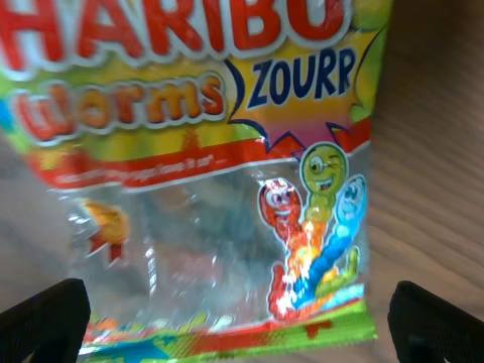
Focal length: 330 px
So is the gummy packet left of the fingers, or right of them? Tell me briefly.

Left!

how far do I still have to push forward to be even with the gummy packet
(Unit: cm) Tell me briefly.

2.8 centimeters.

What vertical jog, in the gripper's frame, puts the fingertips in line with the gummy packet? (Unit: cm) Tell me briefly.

About 4.9 centimeters up.

